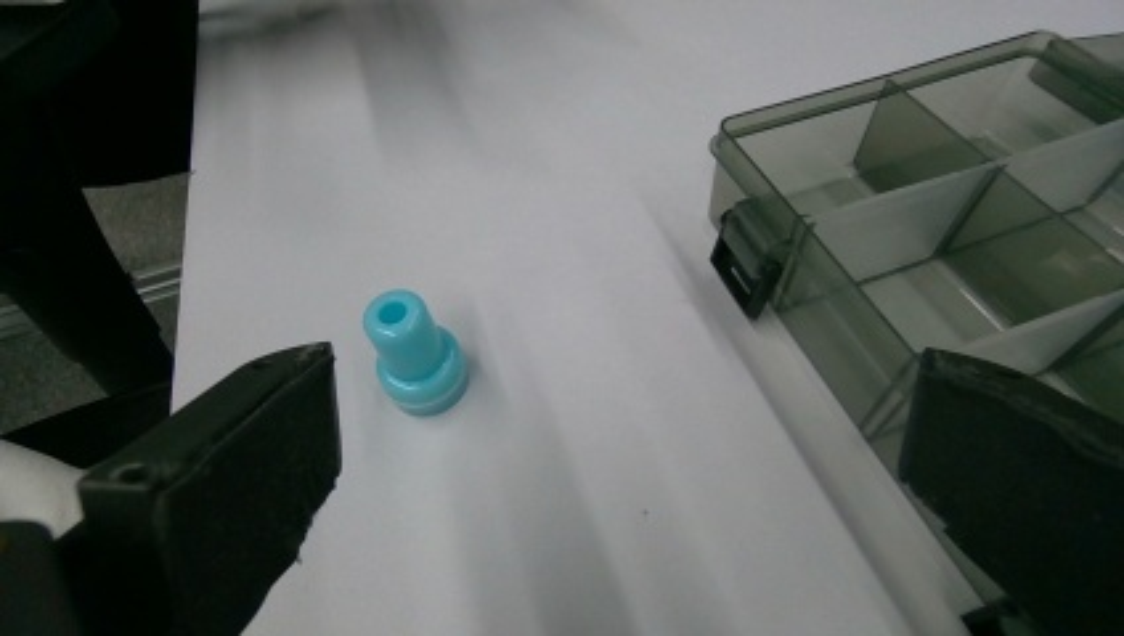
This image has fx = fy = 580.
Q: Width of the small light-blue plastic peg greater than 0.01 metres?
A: yes
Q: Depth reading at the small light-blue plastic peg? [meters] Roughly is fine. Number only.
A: 0.16
